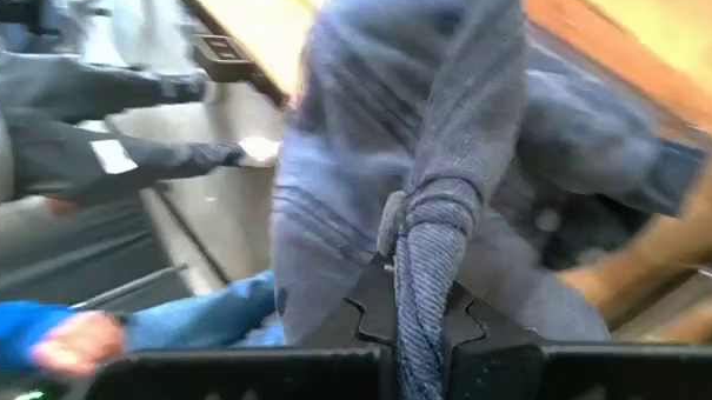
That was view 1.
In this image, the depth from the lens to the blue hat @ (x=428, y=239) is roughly eighty-three millimetres.
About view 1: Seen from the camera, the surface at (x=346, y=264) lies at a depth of one hundred thirty-three millimetres.
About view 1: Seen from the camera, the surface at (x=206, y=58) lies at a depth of three hundred ninety-one millimetres.
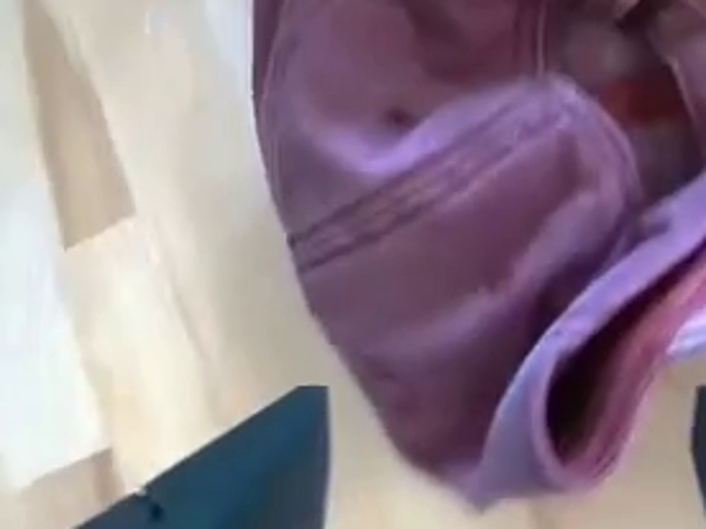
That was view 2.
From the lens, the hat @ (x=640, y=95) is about one hundred eighty-five millimetres away.
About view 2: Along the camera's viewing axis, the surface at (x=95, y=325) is two hundred ninety-three millimetres out.
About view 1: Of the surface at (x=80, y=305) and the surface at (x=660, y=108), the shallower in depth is the surface at (x=660, y=108).
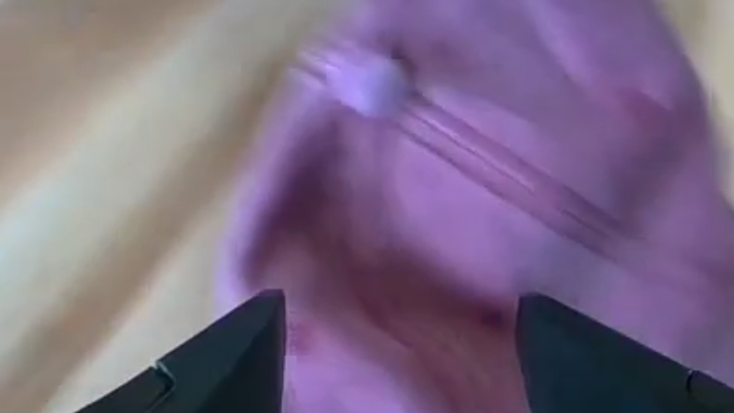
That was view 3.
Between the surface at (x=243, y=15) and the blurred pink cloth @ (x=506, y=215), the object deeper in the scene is the surface at (x=243, y=15).
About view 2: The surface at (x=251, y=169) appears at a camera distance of two hundred seventy-six millimetres.
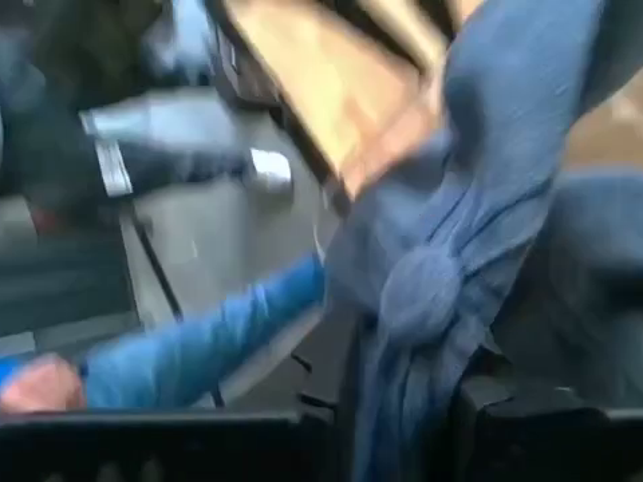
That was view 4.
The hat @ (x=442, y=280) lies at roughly eighty-two millimetres from the camera.
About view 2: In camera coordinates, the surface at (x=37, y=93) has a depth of three hundred nine millimetres.
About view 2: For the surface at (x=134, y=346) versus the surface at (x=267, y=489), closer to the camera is the surface at (x=267, y=489).
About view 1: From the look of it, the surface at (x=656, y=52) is two hundred forty-two millimetres from the camera.
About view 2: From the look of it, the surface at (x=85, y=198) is two hundred ninety-eight millimetres from the camera.
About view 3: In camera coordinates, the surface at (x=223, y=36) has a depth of two hundred millimetres.
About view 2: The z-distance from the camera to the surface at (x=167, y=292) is two hundred eighty-four millimetres.
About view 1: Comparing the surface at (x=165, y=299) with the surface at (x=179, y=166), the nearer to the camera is the surface at (x=179, y=166).
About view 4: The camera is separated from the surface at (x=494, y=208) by eighty-eight millimetres.
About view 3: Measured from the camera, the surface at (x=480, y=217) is one hundred sixty-one millimetres away.
